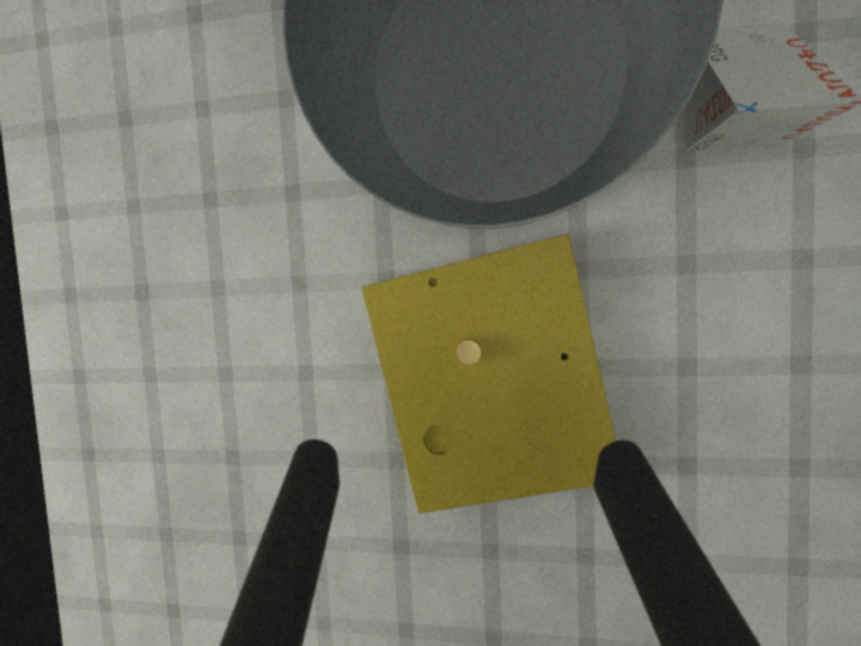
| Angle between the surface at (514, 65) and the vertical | 90° |
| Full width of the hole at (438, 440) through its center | 1.7 centimetres |
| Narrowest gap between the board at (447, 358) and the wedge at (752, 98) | 7.3 centimetres |
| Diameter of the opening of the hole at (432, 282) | 0.5 centimetres |
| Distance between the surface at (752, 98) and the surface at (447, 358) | 17.7 centimetres |
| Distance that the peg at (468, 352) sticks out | 0.9 centimetres |
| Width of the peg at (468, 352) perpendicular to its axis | 1.3 centimetres |
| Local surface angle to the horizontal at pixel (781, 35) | 48° |
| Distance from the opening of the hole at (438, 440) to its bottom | 0.3 centimetres |
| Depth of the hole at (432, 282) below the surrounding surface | 0.6 centimetres |
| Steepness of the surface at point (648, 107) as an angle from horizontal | 70° |
